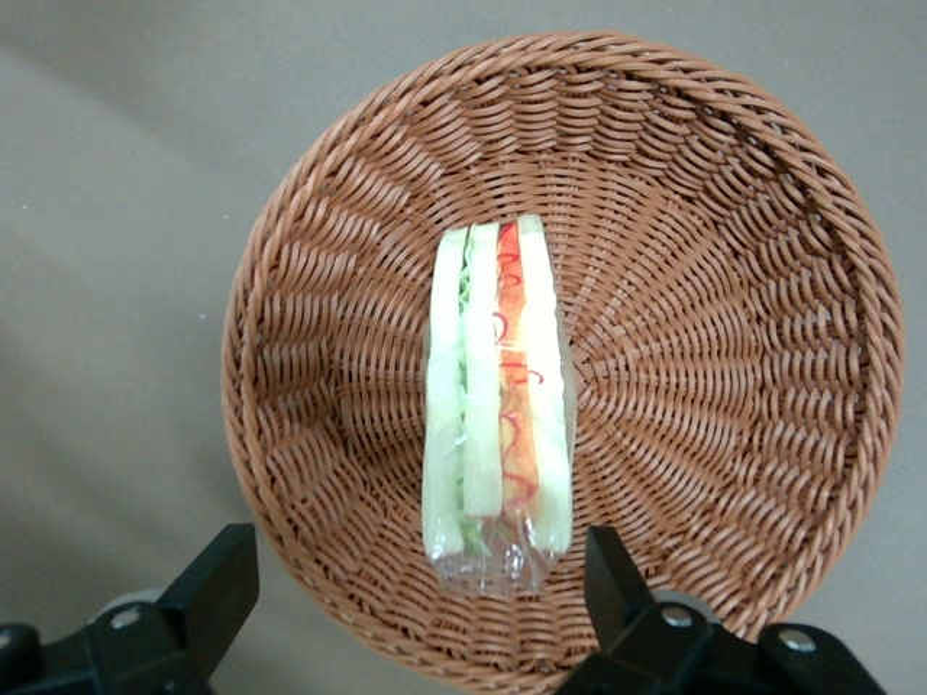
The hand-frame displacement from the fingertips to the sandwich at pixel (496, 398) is 2.2 cm right, 3.1 cm up and 4.1 cm forward.
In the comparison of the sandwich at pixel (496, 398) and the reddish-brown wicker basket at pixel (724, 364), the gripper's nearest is the sandwich.
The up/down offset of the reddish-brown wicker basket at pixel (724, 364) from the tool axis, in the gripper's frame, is 2.8 cm up.
